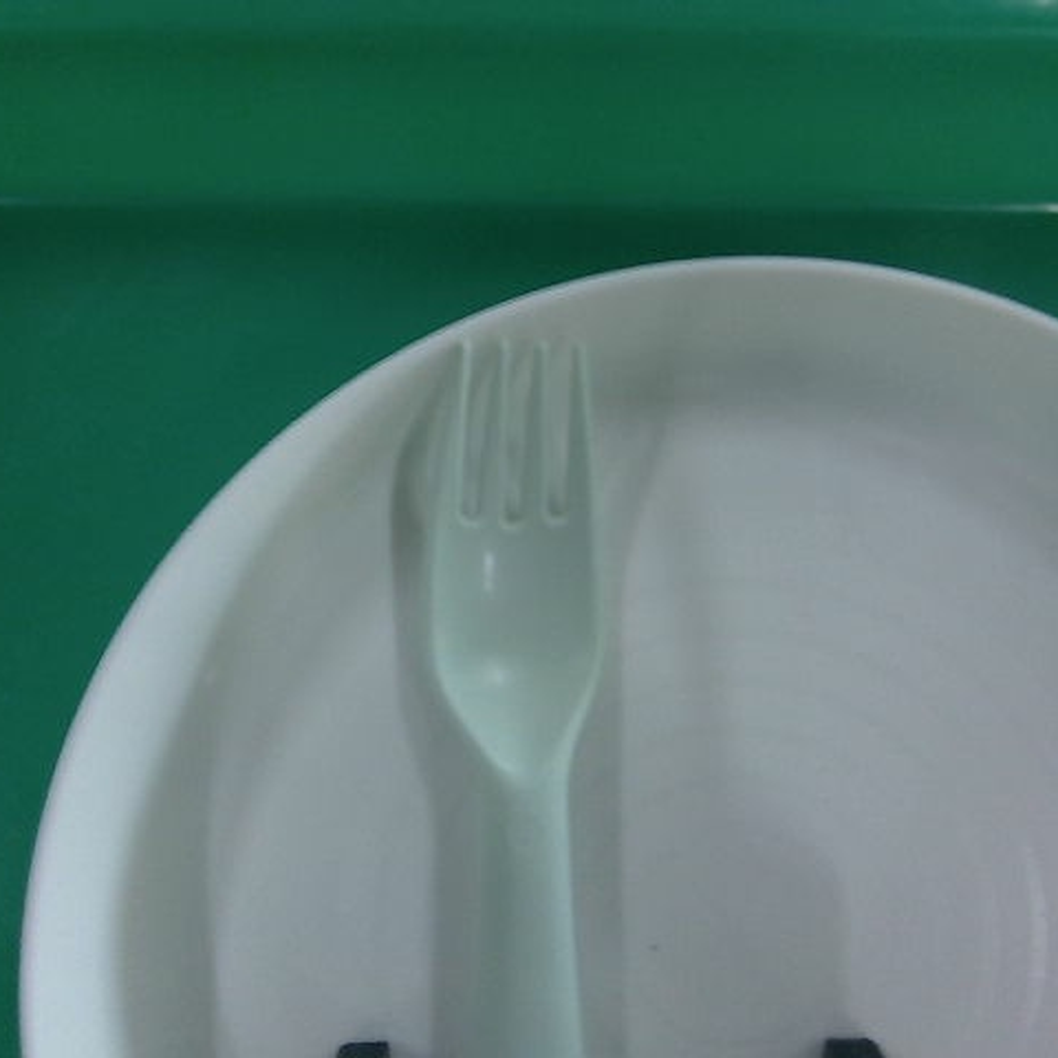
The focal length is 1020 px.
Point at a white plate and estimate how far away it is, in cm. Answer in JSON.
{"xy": [909, 781], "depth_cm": 13.8}
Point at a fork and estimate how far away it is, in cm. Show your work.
Location: (516, 622)
Edges: (444, 699), (591, 699)
Size in the image = 591 − 444 = 147 px
Actual size ≈ 2.0 cm
Distance from the camera = focal length × actual size ÷ size in the image = 1020 × 2.0 ÷ 147 = 13.9 cm
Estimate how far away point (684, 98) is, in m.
0.131
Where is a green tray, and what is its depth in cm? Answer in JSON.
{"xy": [133, 225], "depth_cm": 14.8}
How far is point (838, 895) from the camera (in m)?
0.136
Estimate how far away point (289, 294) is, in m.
0.148
